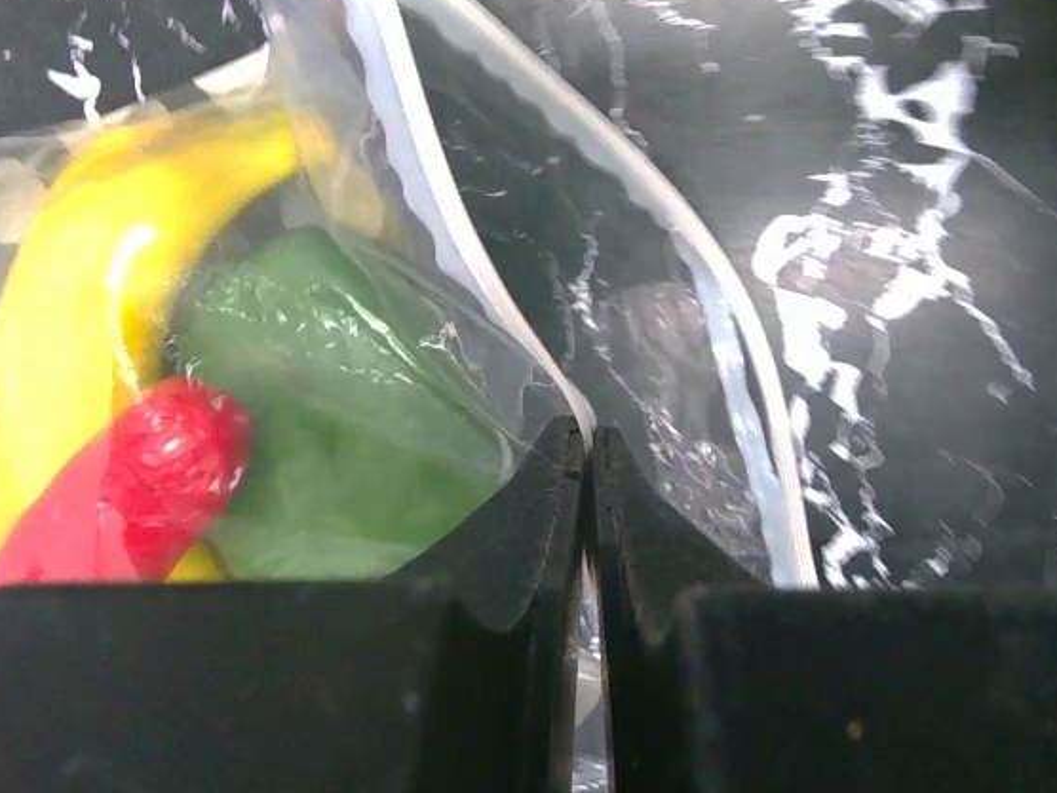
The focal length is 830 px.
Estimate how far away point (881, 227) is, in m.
0.227
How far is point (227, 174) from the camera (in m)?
0.202
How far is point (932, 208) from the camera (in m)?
0.225
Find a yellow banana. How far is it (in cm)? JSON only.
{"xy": [147, 194], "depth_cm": 19.4}
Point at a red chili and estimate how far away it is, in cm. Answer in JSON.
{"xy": [130, 506], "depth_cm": 18.1}
